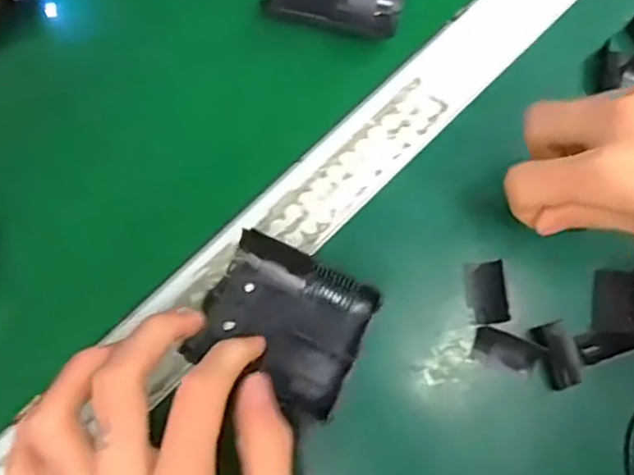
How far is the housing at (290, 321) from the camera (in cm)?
32.4
